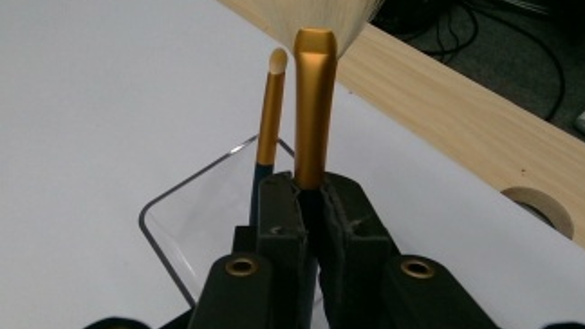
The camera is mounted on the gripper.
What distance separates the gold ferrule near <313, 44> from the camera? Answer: 8.6 centimeters.
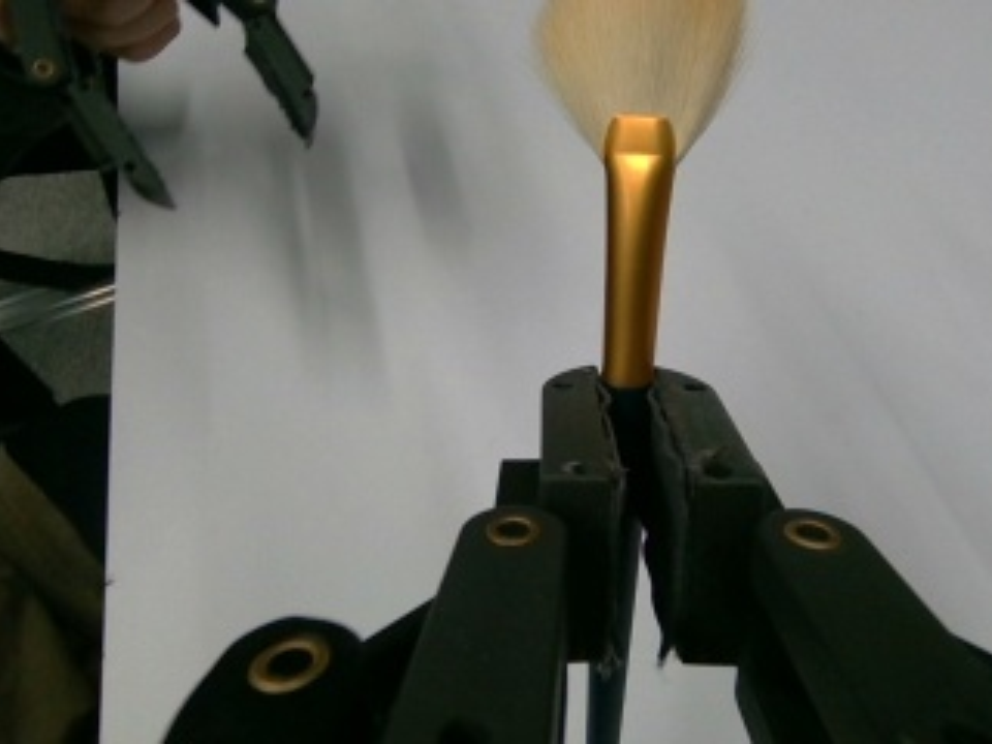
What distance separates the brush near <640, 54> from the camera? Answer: 8.5 centimeters.
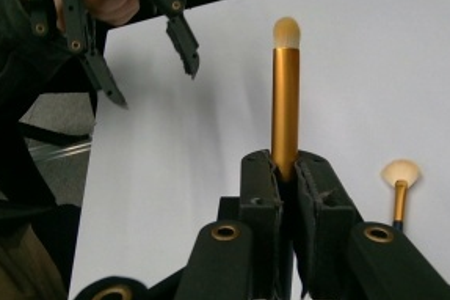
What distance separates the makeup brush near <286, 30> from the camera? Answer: 9.2 centimeters.
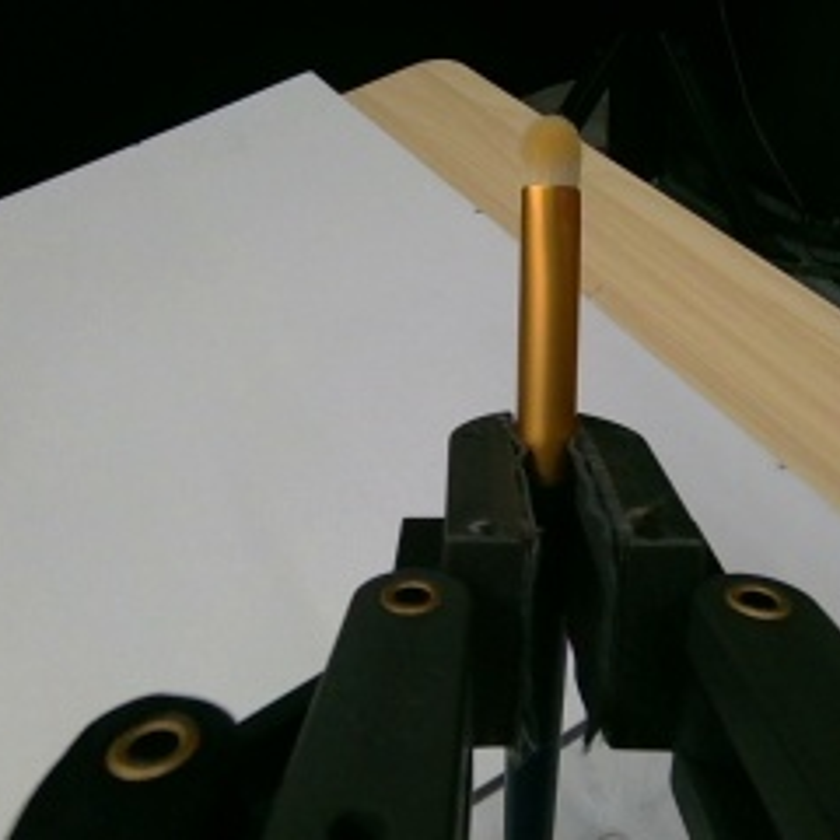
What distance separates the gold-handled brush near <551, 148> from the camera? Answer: 9.2 centimeters.
